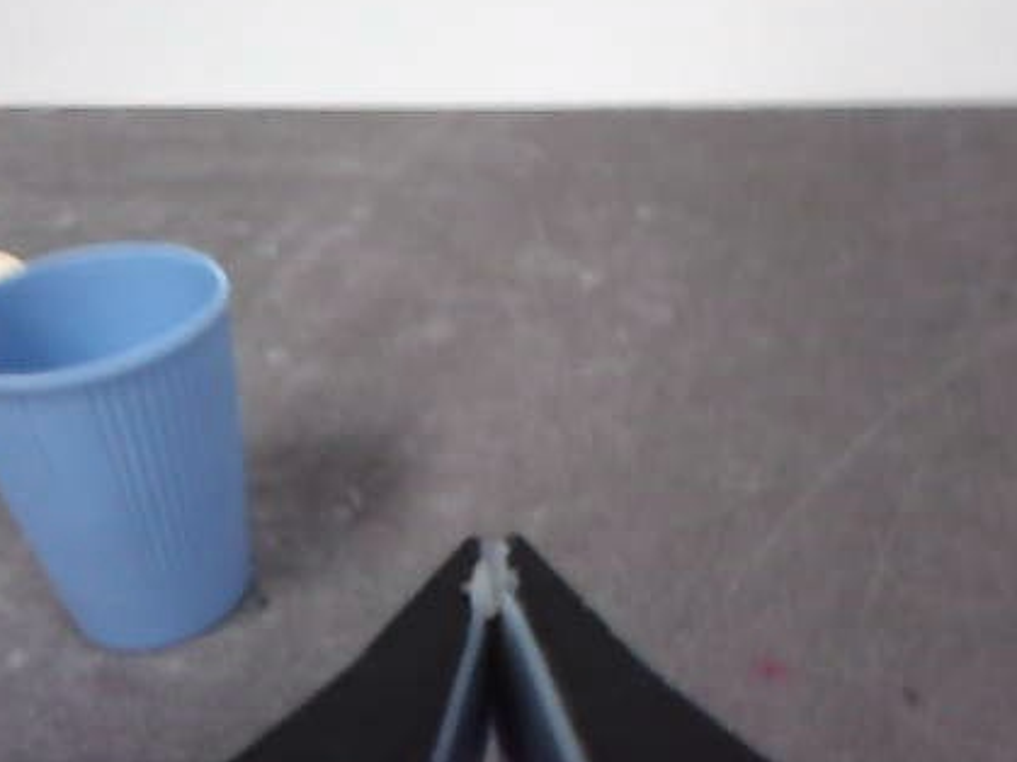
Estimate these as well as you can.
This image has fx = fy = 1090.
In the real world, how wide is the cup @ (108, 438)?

6.5 cm

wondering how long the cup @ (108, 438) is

11.9 cm

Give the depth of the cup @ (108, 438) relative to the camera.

26.3 cm

